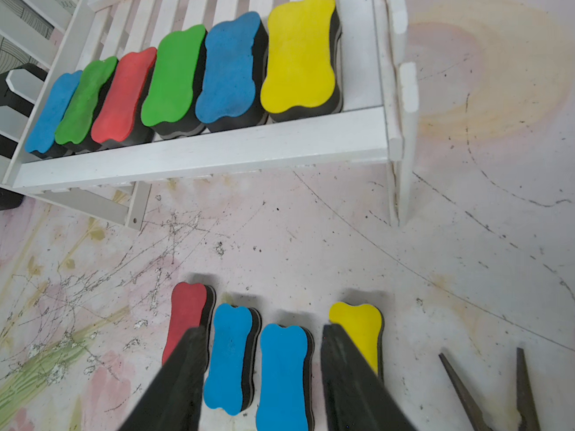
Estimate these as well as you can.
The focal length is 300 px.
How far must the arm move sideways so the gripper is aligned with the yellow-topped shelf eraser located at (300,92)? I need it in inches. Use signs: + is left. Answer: -0.7
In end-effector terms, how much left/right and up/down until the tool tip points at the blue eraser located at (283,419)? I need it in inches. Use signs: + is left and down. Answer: (-0.6, 6.0)
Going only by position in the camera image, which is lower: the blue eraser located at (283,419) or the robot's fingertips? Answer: the blue eraser located at (283,419)
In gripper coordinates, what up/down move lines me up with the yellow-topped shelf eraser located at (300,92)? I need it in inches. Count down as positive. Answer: -2.2
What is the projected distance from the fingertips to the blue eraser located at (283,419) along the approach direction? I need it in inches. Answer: 2.1
